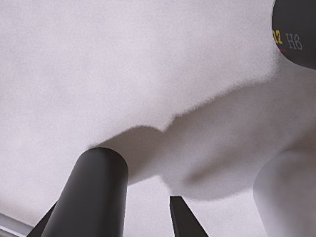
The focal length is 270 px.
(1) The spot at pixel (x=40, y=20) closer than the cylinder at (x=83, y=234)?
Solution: no
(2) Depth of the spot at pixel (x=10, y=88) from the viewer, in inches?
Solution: around 5.7 inches
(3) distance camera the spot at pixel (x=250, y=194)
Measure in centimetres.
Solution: around 17.7 centimetres
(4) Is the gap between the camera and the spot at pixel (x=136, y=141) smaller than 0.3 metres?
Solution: yes
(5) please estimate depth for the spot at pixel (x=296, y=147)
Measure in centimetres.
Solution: around 16.7 centimetres
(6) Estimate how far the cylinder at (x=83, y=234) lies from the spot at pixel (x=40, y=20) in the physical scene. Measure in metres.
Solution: around 0.106 metres
